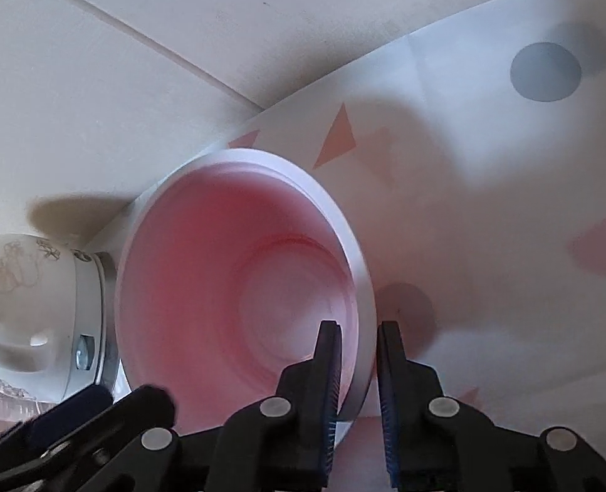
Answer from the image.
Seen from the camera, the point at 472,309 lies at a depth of 4.6 inches.
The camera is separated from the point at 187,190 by 5.6 inches.
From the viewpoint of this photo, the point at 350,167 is 6.4 inches away.
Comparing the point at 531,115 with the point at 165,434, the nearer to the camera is the point at 165,434.
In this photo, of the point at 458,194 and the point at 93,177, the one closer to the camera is the point at 458,194.
